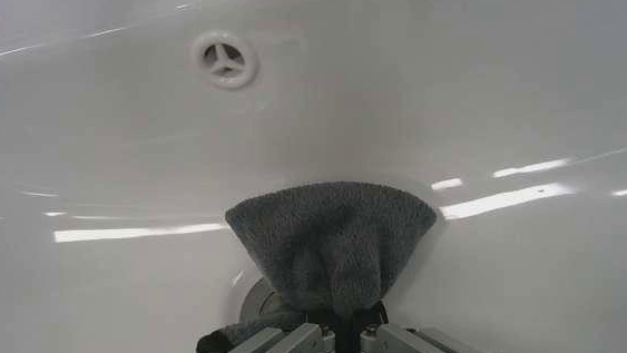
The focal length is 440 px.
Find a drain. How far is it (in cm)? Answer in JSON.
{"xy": [226, 59], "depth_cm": 19.5}
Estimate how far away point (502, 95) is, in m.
0.20
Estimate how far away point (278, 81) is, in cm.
20.2
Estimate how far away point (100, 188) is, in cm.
25.3
